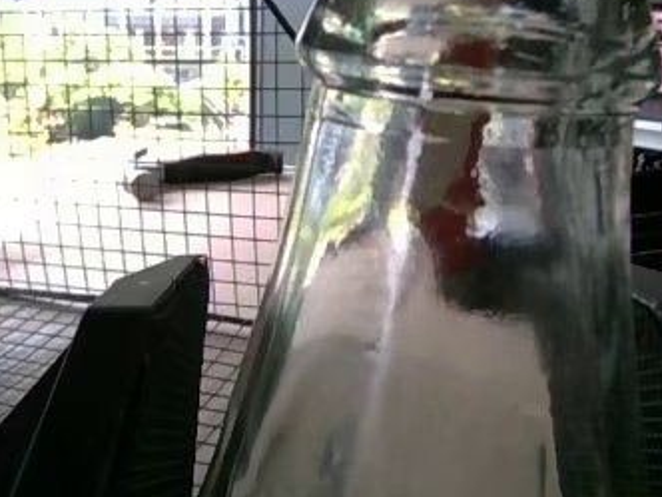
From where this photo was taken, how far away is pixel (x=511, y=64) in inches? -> 2.6
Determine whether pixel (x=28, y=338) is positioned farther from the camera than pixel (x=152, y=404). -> yes
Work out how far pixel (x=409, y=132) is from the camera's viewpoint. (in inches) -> 2.8
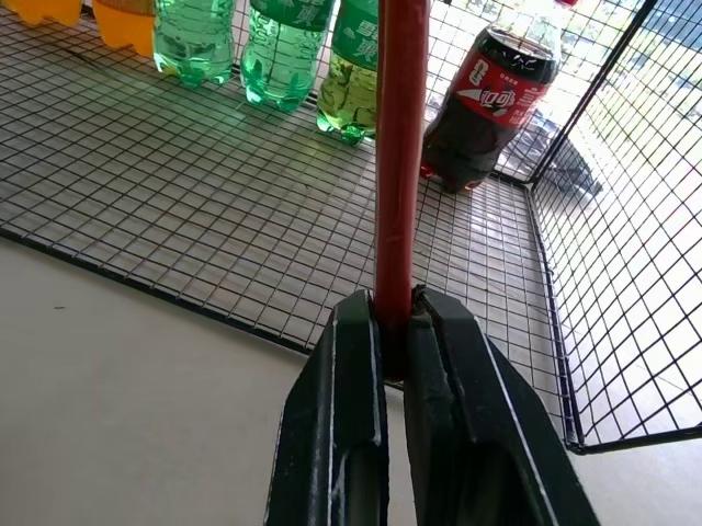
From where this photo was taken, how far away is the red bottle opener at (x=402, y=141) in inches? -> 2.9
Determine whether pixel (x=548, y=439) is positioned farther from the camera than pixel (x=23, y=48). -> no
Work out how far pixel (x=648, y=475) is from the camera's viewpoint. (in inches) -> 7.9
